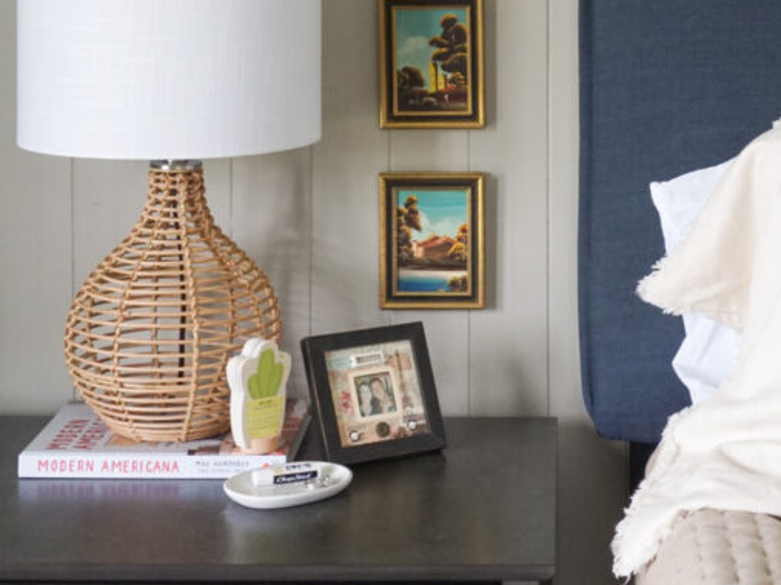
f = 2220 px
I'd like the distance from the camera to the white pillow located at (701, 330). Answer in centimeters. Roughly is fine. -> Roughly 241 centimeters from the viewpoint.
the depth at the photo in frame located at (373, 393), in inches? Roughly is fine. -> Estimated at 97 inches.
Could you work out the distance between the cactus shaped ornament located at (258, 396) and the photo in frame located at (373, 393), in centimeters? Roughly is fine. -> It's about 14 centimeters.
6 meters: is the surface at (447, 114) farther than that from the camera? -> No
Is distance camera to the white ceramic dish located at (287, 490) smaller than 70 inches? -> No
